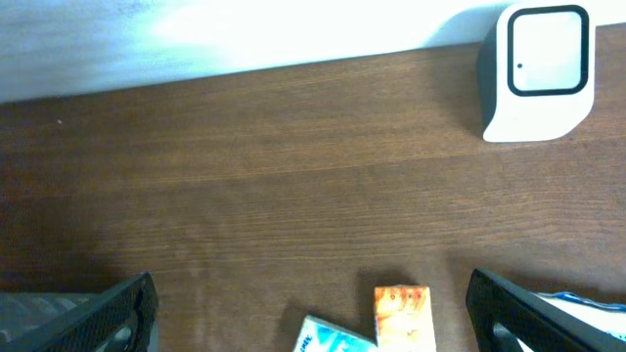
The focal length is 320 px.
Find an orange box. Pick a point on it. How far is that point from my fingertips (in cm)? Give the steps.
Where the fingertips would meet: pixel (311, 289), depth ~ 9.5 cm
Orange box: pixel (405, 330), depth ~ 29.9 cm
Forward = object depth - fingertip depth = 29.9 - 9.5 = 20.4 cm
Right of the fingertips ~ 8.7 cm
Down from the fingertips ~ 11.3 cm
Distance = sqrt(forward**2 + right**2 + down**2) = sqrt(20.4**2 + 8.7**2 + 11.3**2) = 24.9 cm
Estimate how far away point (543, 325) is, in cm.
6.4
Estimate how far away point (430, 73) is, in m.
0.402
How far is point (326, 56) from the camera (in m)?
0.417
